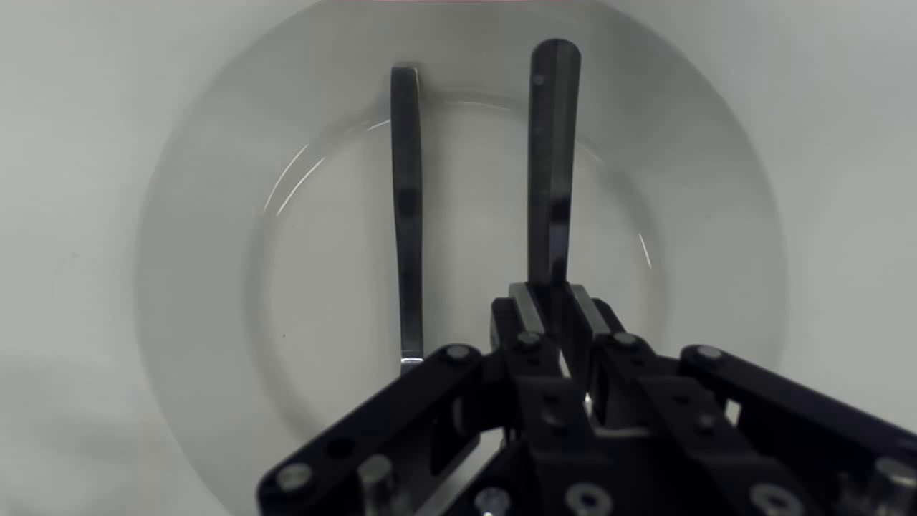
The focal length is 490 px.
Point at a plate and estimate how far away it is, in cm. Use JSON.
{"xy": [269, 282], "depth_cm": 21.5}
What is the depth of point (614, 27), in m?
0.18
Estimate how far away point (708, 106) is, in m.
0.18
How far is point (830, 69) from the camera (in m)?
0.20
